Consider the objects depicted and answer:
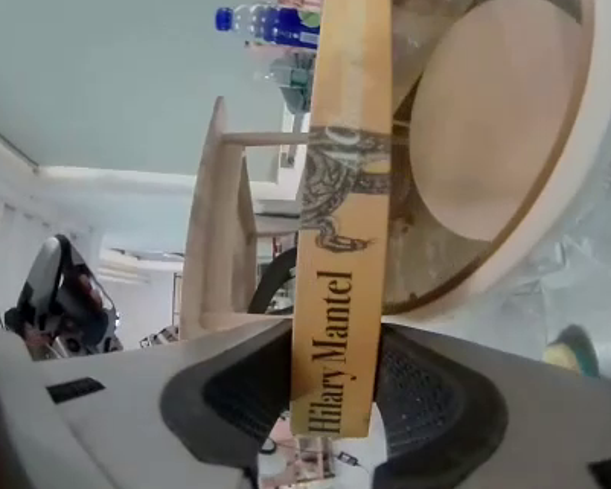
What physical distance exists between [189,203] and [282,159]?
73.7 centimetres

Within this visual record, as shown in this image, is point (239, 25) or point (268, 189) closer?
point (239, 25)

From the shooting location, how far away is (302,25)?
0.860ft

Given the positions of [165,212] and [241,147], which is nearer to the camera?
[241,147]

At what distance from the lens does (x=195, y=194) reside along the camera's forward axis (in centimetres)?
53.8

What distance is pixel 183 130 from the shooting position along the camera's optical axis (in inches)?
41.69

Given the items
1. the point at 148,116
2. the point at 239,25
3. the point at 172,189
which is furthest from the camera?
the point at 172,189

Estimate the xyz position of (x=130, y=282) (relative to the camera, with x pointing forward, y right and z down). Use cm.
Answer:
(698.8, -586.2, 141.3)

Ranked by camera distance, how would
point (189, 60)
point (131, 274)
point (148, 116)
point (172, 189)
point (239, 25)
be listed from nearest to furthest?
1. point (239, 25)
2. point (189, 60)
3. point (148, 116)
4. point (172, 189)
5. point (131, 274)

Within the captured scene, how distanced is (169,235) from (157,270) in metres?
6.552

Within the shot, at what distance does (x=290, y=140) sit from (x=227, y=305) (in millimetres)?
542

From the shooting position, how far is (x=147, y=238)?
259.9cm

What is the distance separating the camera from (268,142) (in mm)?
725

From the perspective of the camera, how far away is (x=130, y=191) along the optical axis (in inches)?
54.51

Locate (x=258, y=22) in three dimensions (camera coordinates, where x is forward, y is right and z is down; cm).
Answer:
(25.8, -8.5, -33.5)

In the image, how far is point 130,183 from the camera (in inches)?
54.36

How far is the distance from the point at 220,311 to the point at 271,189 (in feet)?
3.779

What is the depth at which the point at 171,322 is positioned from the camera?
24.352 ft

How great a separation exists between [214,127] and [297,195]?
93.4cm

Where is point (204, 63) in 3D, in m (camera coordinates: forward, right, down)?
(0.711, -0.417, -0.685)

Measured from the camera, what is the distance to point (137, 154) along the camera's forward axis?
3.982ft

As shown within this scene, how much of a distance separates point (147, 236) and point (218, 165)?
8.171ft

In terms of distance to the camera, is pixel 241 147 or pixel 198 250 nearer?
pixel 198 250
